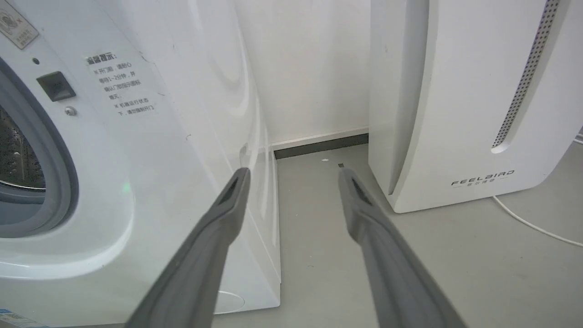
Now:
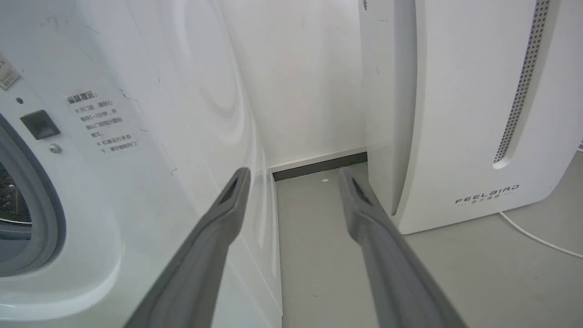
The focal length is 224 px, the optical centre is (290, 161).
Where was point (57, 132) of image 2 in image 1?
[73, 94]
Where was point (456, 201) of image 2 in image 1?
[452, 183]
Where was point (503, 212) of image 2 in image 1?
[496, 196]
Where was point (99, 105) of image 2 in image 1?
[118, 66]
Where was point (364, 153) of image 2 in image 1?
[365, 134]
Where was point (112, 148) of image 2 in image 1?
[129, 111]
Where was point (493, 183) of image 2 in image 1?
[489, 168]
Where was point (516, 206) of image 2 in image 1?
[510, 191]
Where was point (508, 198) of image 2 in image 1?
[502, 183]
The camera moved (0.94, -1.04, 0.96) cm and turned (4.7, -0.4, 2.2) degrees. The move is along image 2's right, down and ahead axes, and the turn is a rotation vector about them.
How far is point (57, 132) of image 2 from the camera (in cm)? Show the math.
Match in image 1: (73, 94)
Lens distortion: too large to triangulate
Depth ≈ 18.0 cm
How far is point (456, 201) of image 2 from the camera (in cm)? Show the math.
Match in image 1: (452, 183)
Lens distortion: small
Corrected for the turn = (452, 183) rotated by (-4.7, 0.4, -2.2) degrees = (457, 196)
Disparity in y = 196 − 201 = -5 px, too small to triangulate
Depth ≈ 47.4 cm
